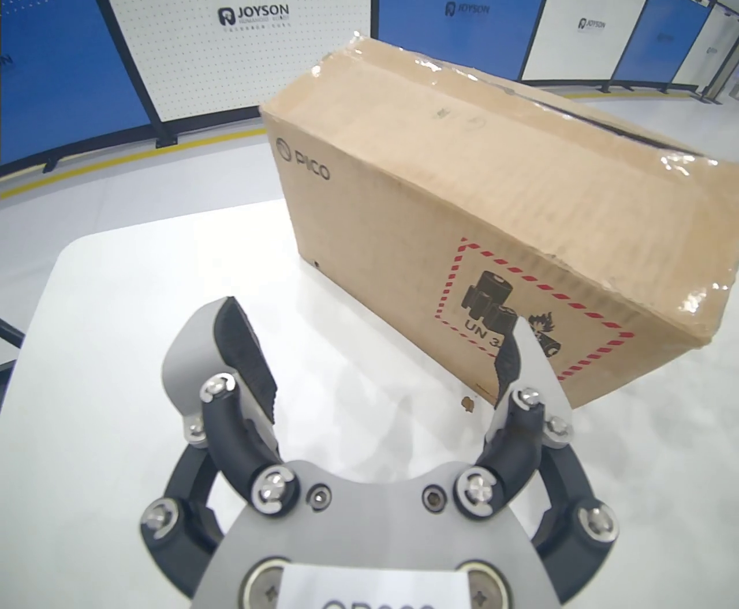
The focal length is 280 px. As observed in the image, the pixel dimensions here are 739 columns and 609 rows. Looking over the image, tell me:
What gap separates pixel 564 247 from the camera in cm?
13.4

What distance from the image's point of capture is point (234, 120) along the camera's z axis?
1.869 m

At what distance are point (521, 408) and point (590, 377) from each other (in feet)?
0.399

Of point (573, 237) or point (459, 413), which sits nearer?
point (573, 237)

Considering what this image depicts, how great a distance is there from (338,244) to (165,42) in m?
2.144

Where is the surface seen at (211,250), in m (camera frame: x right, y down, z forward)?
(-0.211, -0.071, 0.349)

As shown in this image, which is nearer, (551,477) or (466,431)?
(551,477)

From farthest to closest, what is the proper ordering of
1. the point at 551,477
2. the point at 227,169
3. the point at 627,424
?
the point at 227,169, the point at 627,424, the point at 551,477

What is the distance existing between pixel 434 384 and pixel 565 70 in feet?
11.647

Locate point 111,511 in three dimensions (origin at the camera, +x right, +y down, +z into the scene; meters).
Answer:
(-0.200, 0.157, 0.190)

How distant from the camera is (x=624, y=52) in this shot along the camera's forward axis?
2363mm

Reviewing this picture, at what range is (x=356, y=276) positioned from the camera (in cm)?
27.4

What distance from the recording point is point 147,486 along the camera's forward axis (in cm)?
20.2

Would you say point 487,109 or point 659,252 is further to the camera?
point 487,109

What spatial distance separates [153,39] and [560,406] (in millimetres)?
2350

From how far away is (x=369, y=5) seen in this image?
167.3 centimetres

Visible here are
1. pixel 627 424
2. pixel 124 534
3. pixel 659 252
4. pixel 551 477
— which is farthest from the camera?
pixel 627 424

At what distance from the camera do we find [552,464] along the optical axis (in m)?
0.075

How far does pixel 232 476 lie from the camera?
6.5 cm

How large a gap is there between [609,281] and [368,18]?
249.5cm

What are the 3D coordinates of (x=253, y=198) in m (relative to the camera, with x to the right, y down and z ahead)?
(-0.651, -0.572, 1.455)

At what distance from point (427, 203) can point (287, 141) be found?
4.80 inches

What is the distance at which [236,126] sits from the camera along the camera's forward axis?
189.1 centimetres
